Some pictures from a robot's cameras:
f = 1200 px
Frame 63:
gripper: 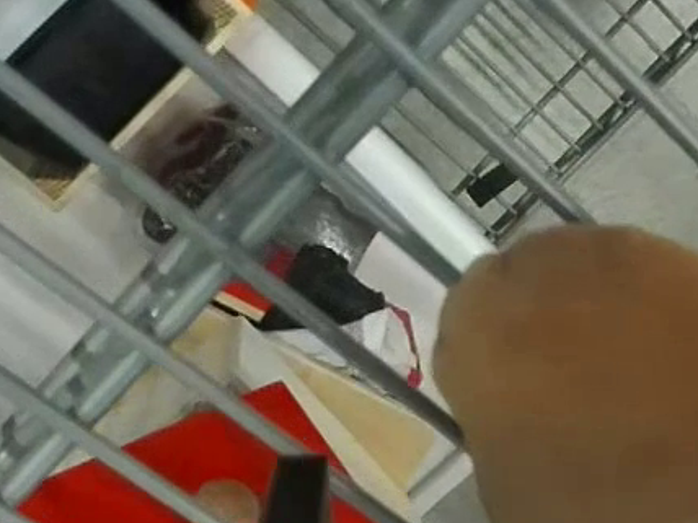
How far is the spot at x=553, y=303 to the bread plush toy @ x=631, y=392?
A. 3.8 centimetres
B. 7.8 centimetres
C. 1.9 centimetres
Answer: C.
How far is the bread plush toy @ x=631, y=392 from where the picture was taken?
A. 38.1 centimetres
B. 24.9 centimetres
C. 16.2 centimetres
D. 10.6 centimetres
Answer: C.
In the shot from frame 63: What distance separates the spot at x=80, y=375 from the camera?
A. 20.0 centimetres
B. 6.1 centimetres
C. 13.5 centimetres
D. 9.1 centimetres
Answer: A.
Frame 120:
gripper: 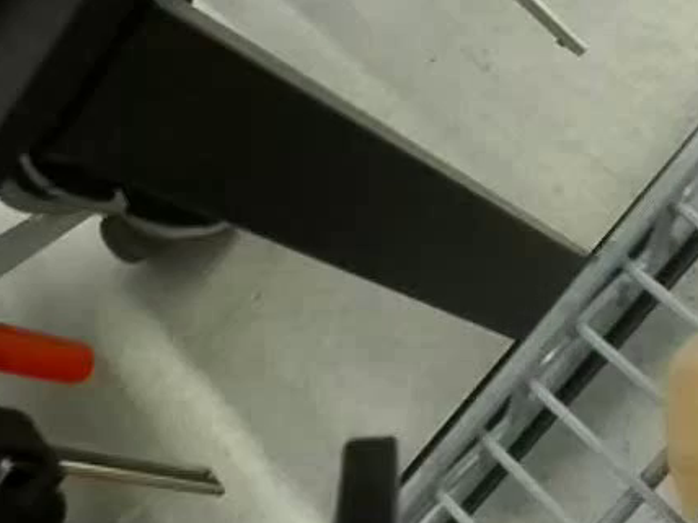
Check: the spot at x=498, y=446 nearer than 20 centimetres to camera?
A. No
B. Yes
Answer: A.
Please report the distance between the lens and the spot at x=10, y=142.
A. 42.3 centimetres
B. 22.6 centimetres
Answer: A.
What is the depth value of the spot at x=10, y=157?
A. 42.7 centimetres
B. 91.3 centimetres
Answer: A.
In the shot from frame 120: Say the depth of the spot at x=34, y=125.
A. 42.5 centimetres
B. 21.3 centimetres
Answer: A.
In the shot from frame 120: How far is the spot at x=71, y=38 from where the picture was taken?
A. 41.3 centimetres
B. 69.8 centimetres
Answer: A.
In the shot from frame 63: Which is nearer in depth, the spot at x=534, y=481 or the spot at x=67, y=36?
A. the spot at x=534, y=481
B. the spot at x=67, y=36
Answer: A.
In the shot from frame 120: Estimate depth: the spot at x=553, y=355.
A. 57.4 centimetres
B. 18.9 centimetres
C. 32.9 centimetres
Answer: C.
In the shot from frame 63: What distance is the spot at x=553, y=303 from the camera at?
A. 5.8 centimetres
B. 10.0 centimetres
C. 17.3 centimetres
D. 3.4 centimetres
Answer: C.
